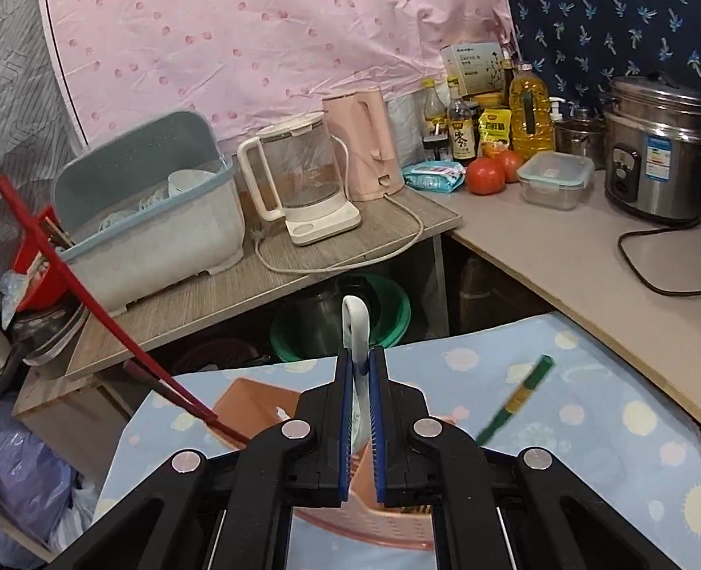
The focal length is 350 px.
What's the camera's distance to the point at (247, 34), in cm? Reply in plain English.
Relative to the camera, the point at (247, 34) sits at a depth of 64.2 centimeters.
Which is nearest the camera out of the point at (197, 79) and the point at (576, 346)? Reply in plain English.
Between the point at (197, 79) and the point at (576, 346), the one more in the foreground is the point at (576, 346).
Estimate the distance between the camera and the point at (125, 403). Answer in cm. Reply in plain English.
The point at (125, 403) lies at roughly 61.2 centimeters from the camera.
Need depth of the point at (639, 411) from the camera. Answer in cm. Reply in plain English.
The estimated depth of the point at (639, 411) from the camera is 27.9 centimeters.
